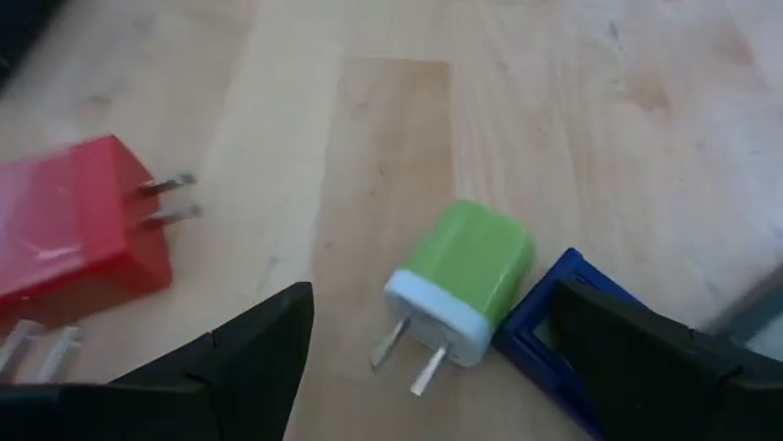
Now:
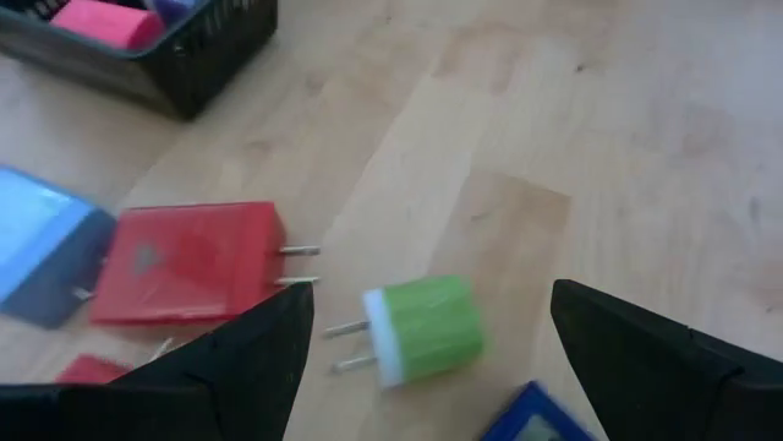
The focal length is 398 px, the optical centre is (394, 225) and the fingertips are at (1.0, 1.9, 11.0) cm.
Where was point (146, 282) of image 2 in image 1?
out of view
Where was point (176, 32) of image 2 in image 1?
out of view
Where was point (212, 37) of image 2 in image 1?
out of view
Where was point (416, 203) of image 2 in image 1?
[293, 110]
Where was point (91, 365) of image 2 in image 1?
out of view
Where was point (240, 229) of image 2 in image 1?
[80, 172]
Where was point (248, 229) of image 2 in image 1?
[90, 169]
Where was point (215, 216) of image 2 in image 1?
[43, 167]
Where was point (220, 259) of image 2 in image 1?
[63, 210]
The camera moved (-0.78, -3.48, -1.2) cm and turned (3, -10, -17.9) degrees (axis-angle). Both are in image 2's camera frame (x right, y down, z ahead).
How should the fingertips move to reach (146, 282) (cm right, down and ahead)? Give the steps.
Same point in image 1: out of view, so can't triangulate
Depth: about 13.3 cm
Right of the camera = (x - centre x) * depth / focal length = (146 - 394) * 13.3 / 398 = -8.3 cm
Down from the camera = (y - centre y) * depth / focal length = (282 - 225) * 13.3 / 398 = 1.9 cm
From the fingertips = (right, down, depth) - fingertips = (-8.3, 1.9, 13.3) - (1.0, 1.9, 11.0) = (-9.3, 0.0, 2.3) cm
Between the fingers? no
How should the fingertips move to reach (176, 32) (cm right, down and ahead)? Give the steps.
Same point in image 1: out of view, so can't triangulate
Depth: about 16.5 cm
Right of the camera: about -9.2 cm
Down from the camera: about -8.1 cm
From the fingertips = (right, down, depth) - fingertips = (-9.2, -8.1, 16.5) - (1.0, 1.9, 11.0) = (-10.2, -10.0, 5.5) cm
Between the fingers? no
